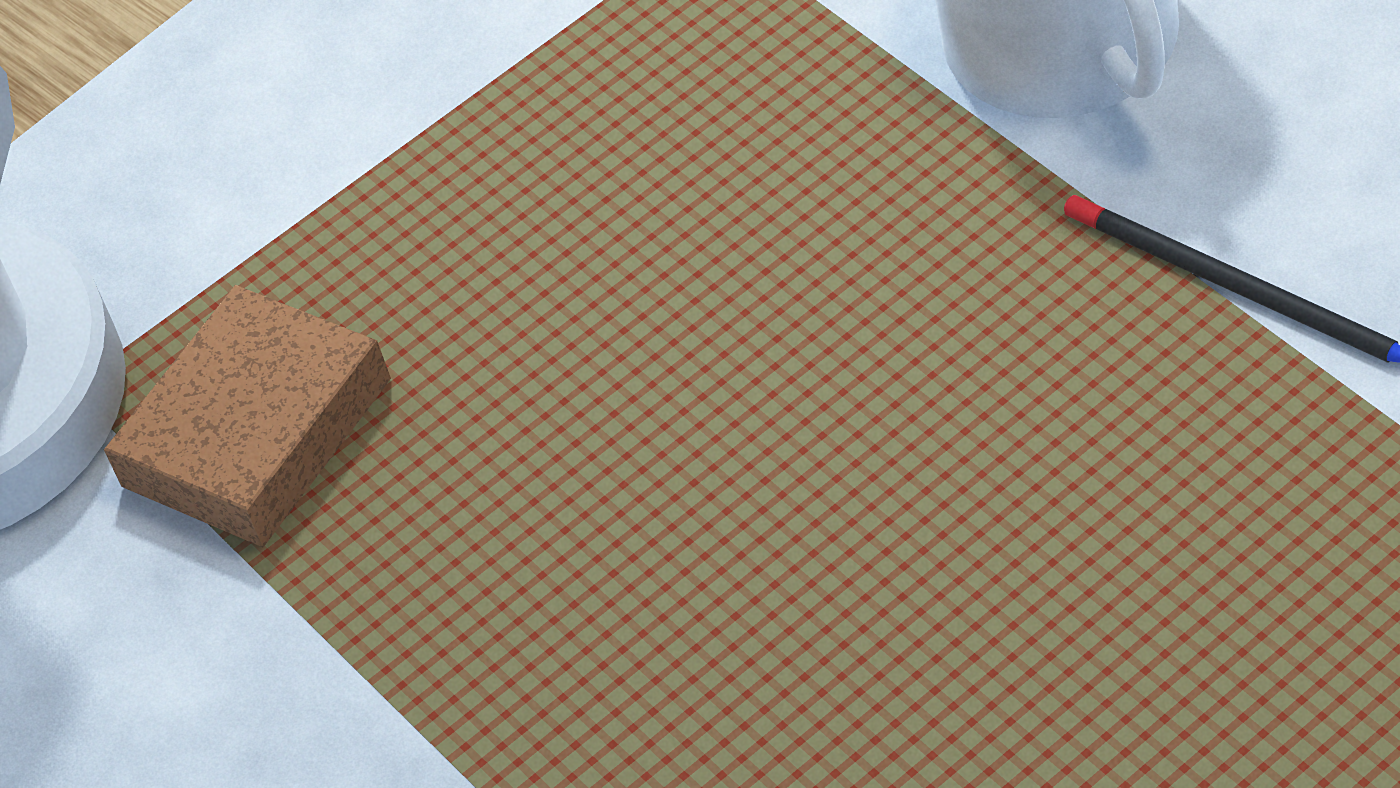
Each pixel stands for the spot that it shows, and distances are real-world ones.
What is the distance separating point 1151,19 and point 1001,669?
24.3 cm

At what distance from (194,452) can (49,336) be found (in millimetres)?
78

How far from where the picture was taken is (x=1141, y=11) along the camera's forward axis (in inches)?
50.95

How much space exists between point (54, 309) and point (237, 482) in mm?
109

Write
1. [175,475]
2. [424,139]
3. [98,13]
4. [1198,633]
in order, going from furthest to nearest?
[98,13] → [424,139] → [175,475] → [1198,633]

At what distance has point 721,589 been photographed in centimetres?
126.6

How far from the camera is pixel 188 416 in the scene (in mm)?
1320

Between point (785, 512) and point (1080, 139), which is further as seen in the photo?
point (1080, 139)

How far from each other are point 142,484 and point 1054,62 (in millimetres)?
369

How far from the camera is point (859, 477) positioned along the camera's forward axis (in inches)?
50.64

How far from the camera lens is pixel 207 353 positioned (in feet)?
4.386

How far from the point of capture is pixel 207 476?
1.302 metres

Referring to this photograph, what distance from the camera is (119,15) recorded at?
2469mm

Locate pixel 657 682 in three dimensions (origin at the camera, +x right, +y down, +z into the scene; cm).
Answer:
(-1.5, 9.9, 124.7)

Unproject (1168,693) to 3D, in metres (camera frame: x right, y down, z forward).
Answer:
(0.156, 0.099, 1.212)

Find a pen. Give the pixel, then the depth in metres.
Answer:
(1233,279), 1.304 metres

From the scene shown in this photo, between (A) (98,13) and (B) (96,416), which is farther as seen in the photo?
(A) (98,13)

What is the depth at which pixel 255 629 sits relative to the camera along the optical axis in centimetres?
128.8
